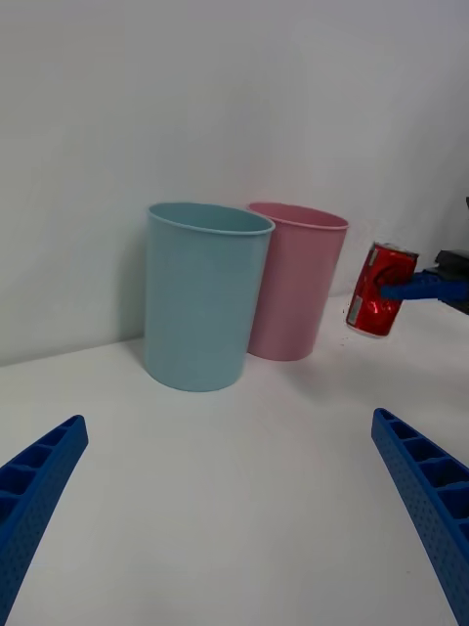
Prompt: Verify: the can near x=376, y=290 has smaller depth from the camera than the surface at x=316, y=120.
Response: yes

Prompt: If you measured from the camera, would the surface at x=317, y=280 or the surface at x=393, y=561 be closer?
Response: the surface at x=393, y=561

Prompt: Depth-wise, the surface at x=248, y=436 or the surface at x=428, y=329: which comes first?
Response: the surface at x=248, y=436

